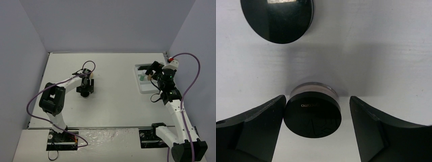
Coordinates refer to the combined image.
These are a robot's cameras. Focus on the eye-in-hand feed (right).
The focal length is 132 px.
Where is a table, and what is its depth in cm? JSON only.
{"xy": [392, 50], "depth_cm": 12.7}
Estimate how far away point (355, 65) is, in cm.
13.5
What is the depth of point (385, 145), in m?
0.067
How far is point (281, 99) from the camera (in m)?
0.135
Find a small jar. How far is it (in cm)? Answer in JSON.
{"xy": [313, 113], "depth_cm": 13.5}
